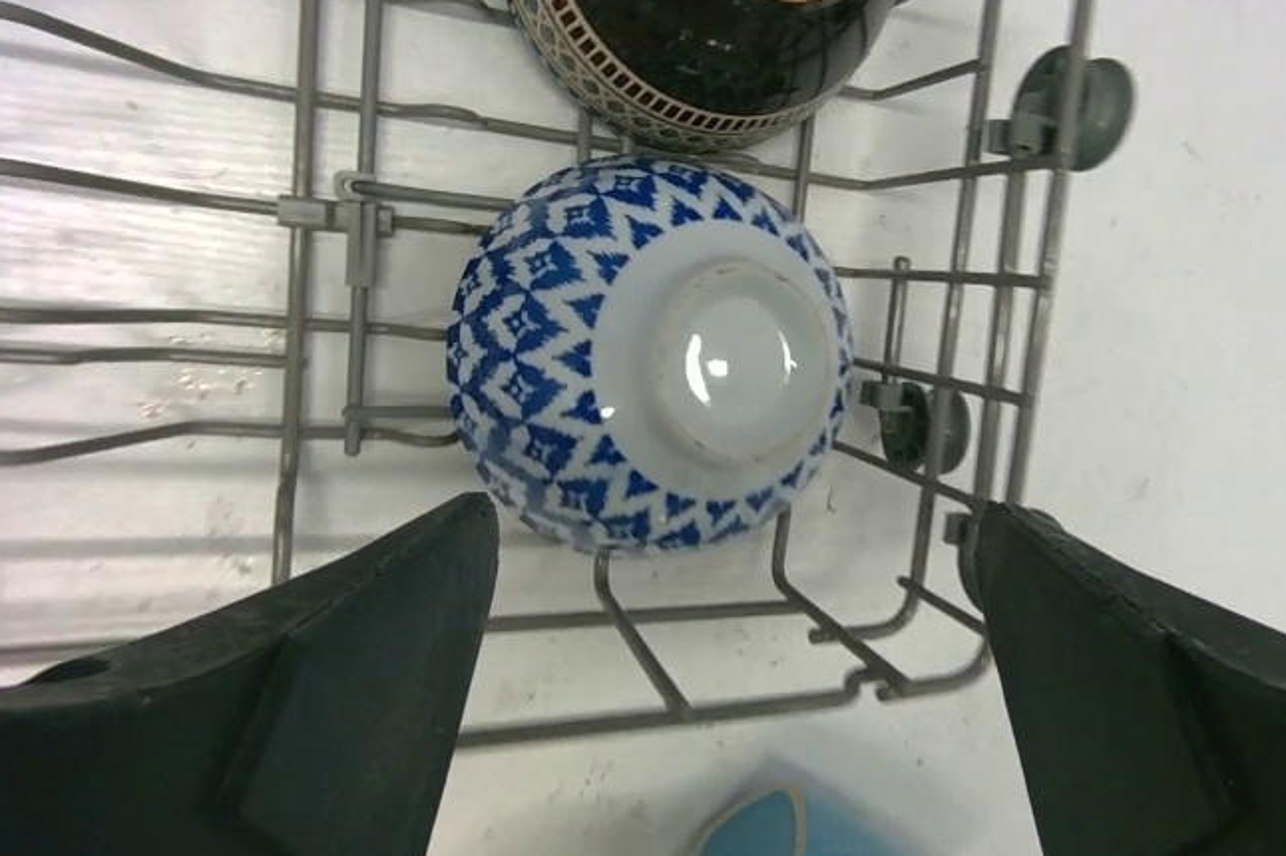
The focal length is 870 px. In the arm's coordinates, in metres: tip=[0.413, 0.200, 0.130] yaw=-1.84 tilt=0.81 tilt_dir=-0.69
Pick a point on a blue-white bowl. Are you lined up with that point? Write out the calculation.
Blue-white bowl: at (649, 335)
Going straight down, the gripper lands at: (639, 447)
Offset right in the image ~ 0.002 m
Offset up in the image ~ 0.026 m
Image right, in the arm's axes = (cos(yaw), sin(yaw)) = (cos(-1.84), sin(-1.84)) = (-0.266, -0.964)
Image up, in the arm's axes = (-sin(yaw), cos(yaw)) = (0.964, -0.266)
Move = offset right * image right + offset up * image up = 0.002 * (-0.266, -0.964) + 0.026 * (0.964, -0.266) = (0.025, -0.009) m
New position = tip + move = (0.413, 0.200) + (0.025, -0.009) = (0.438, 0.191) m
Distance to move = sqrt(0.025**2 + (-0.009)**2) = 0.027 m
Lined up (within 0.02 m)? 0.027 >= 0.02, so no
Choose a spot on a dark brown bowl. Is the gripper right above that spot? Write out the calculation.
Dark brown bowl: at (703, 28)
Going straight down, the gripper lands at: (639, 447)
Offset right in the image ~ 0.020 m
Offset up in the image ~ 0.097 m
Image right, in the arm's axes = (cos(yaw), sin(yaw)) = (cos(-1.84), sin(-1.84)) = (-0.266, -0.964)
Image up, in the arm's axes = (-sin(yaw), cos(yaw)) = (0.964, -0.266)
Move = offset right * image right + offset up * image up = 0.020 * (-0.266, -0.964) + 0.097 * (0.964, -0.266) = (0.088, -0.045) m
New position = tip + move = (0.413, 0.200) + (0.088, -0.045) = (0.501, 0.155) m
Distance to move = sqrt(0.088**2 + (-0.045)**2) = 0.099 m
Lined up (within 0.02 m)? 0.099 >= 0.02, so no
